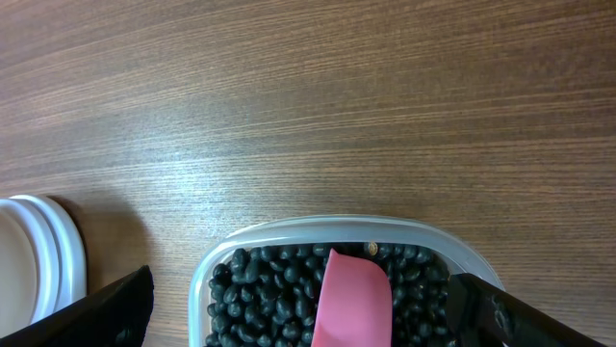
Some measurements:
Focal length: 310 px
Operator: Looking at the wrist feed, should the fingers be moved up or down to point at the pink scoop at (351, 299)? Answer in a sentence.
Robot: To aim directly at the pink scoop at (351, 299), the end effector must shift, in its own camera frame, down.
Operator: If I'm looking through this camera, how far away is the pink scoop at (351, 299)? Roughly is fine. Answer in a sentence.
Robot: The image puts the pink scoop at (351, 299) at a depth of 152 millimeters.
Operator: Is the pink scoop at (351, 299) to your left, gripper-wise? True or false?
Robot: False.
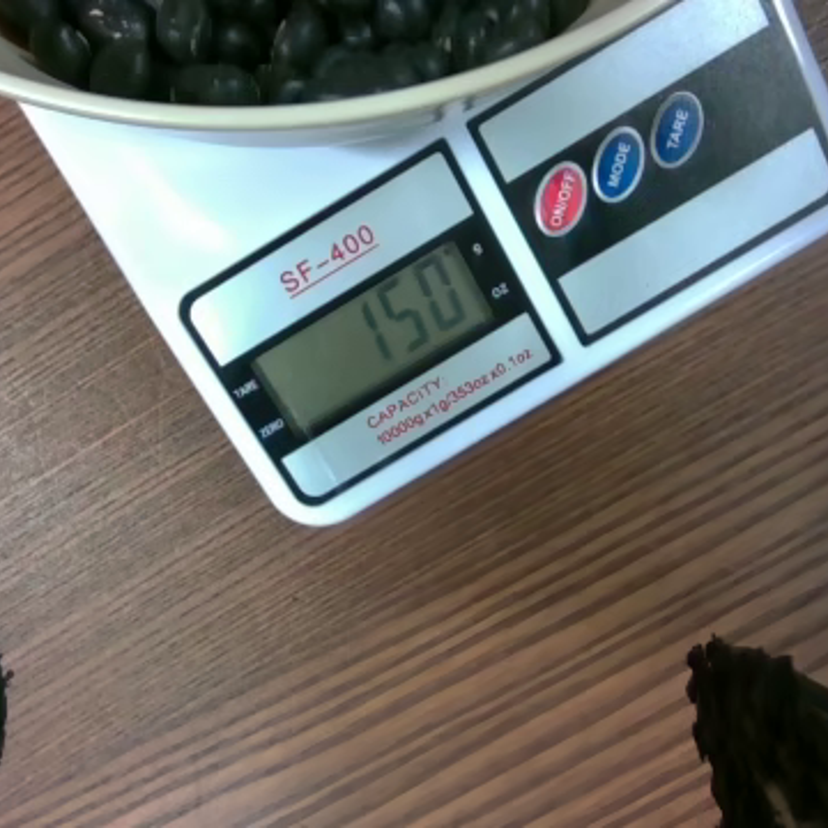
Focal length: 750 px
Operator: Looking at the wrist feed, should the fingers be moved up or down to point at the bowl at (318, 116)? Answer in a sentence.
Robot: To aim directly at the bowl at (318, 116), the end effector must shift, in its own camera frame, up.
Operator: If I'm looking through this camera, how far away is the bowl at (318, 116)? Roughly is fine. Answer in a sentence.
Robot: The image puts the bowl at (318, 116) at a depth of 79 millimeters.
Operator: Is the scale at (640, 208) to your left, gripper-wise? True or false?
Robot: False.
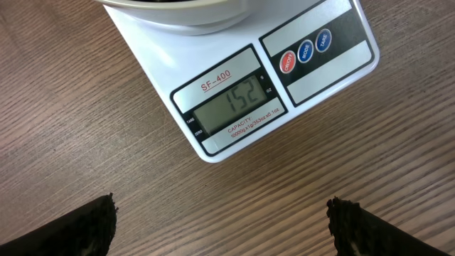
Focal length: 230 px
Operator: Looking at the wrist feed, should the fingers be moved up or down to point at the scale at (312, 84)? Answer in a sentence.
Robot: To aim directly at the scale at (312, 84), the end effector must shift, in its own camera frame, up.
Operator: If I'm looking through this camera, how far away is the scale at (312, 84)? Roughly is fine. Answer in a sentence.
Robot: The image puts the scale at (312, 84) at a depth of 166 millimeters.
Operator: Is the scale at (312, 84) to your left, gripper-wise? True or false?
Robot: False.
